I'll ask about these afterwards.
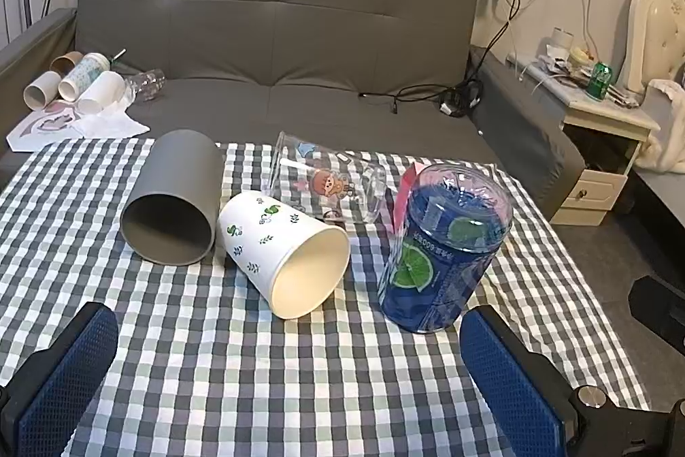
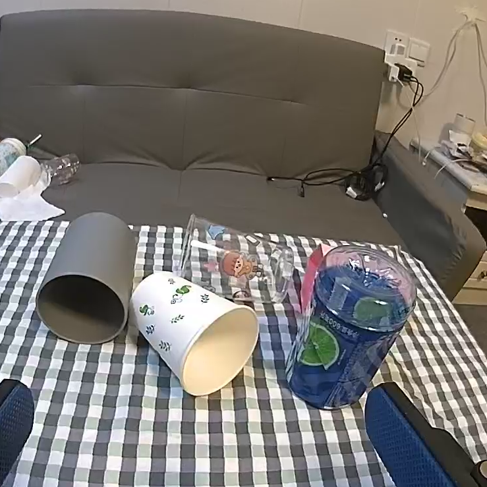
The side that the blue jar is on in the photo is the right.
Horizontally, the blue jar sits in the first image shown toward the right.
